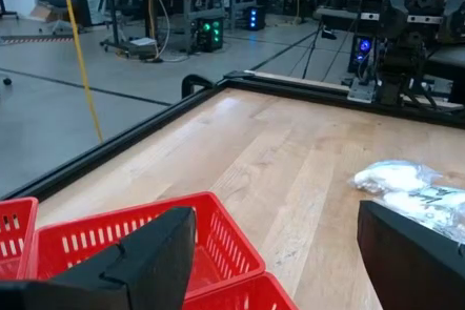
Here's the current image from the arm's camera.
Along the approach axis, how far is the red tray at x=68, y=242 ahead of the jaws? roughly 0.143 m
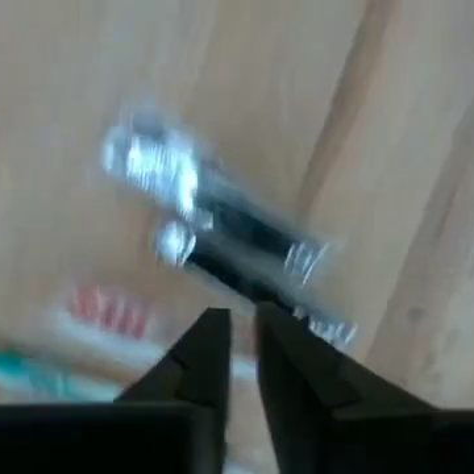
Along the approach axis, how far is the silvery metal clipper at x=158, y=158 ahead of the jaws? roughly 0.040 m
